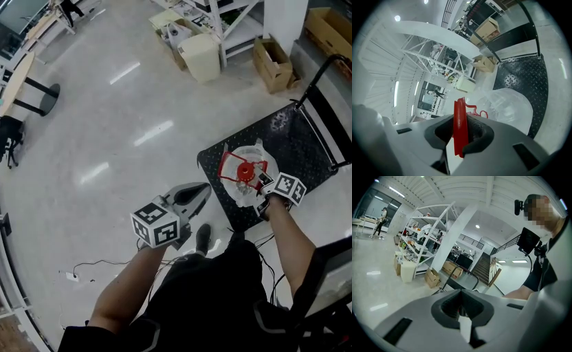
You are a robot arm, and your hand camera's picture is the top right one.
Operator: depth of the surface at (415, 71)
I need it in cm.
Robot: 314.8cm.
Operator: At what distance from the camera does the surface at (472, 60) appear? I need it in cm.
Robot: 112.5cm.
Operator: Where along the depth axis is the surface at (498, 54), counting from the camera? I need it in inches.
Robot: 30.5in.
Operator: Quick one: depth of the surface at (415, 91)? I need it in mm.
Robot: 3441mm.
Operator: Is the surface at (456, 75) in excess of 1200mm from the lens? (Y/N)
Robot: Y.
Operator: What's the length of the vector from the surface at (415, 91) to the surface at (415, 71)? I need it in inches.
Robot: 61.7in.
